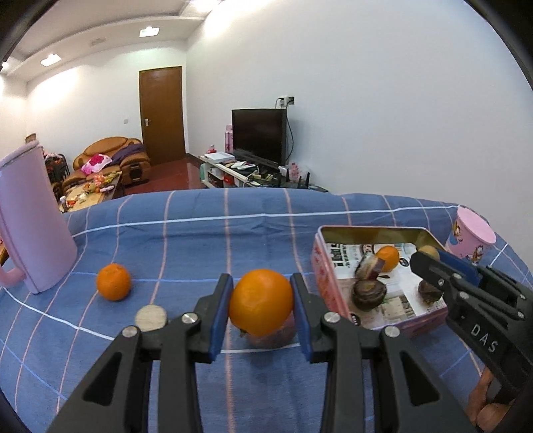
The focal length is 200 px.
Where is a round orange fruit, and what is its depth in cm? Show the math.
Position in the image: (261, 302)
Edge pixels: (235, 285), (287, 319)
Size in pixels = sqrt((287 - 235)**2 + (319 - 285)**2) = 62 px
True size ~ 3.3 cm
Depth = focal length * true size / size in pixels = 200 * 3.3 / 62 = 10.6 cm
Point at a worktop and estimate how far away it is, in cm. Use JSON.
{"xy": [200, 240], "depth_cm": 26.6}
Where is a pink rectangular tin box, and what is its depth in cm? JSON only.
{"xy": [328, 283], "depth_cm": 18.9}
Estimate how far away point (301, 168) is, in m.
1.516
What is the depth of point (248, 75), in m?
1.665
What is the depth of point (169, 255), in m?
0.256
